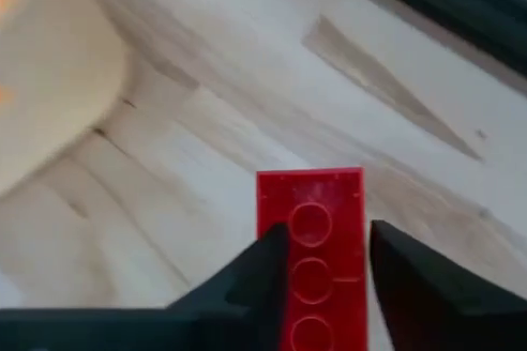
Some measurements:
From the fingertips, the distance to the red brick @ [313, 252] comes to 0.4in.
